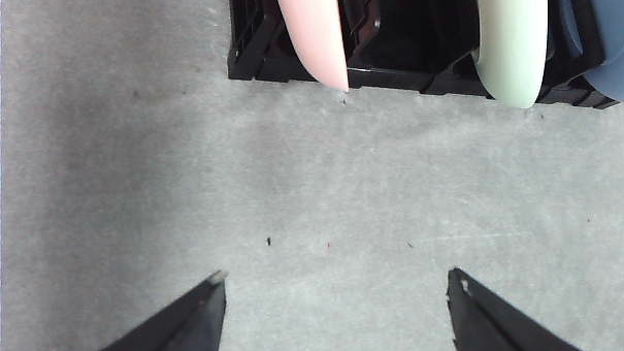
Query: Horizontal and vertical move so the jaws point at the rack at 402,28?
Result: right by 0.052 m / up by 0.047 m
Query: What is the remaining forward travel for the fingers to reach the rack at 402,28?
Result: approx. 0.300 m
